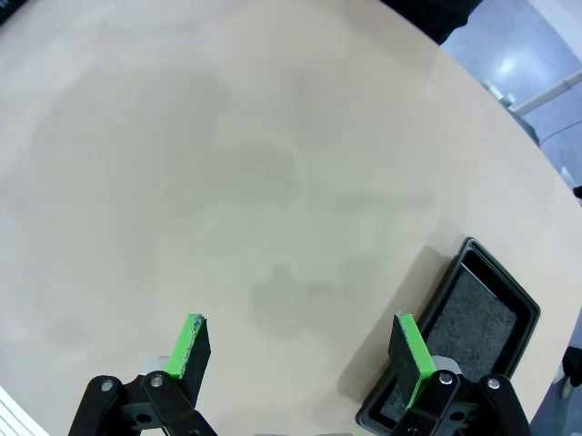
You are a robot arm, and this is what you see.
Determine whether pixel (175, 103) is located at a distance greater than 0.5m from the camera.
No
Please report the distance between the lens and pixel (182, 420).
0.072m
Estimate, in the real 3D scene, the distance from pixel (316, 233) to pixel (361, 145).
0.093m
